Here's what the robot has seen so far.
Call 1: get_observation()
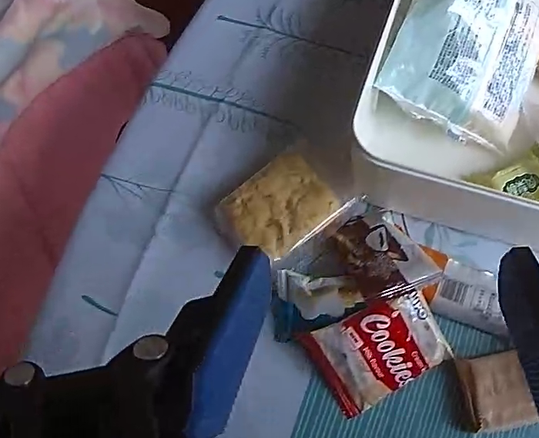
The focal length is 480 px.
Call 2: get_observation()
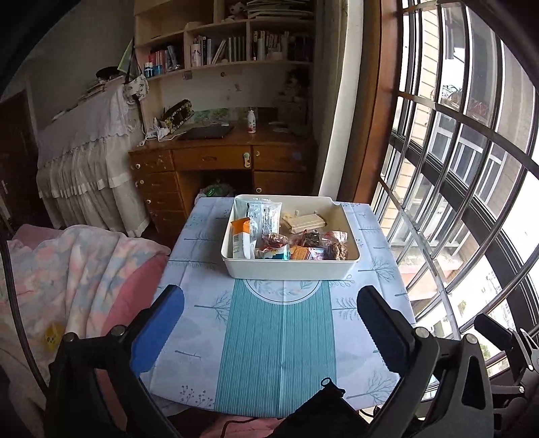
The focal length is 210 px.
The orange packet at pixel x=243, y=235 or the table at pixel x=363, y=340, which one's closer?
I'd say the table.

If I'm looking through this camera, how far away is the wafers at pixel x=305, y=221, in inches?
I'd estimate 22.6 in.

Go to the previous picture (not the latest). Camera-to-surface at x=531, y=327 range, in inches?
It's about 3.3 in away.

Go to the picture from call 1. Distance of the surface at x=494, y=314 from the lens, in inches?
Estimated at 11.7 in.

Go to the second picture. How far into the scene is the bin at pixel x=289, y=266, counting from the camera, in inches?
Approximately 17.3 in.

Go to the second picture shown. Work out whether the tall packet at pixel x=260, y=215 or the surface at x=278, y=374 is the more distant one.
The tall packet at pixel x=260, y=215 sits farther back.

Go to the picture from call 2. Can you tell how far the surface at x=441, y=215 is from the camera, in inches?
It's 16.8 in away.

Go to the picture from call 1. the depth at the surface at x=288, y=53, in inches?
It's 15.7 in away.

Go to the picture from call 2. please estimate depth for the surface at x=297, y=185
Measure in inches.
It's roughly 46.4 in from the lens.

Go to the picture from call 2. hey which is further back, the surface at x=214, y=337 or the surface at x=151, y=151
That's the surface at x=151, y=151.

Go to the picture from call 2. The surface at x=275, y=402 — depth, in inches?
Depth: 10.9 in.

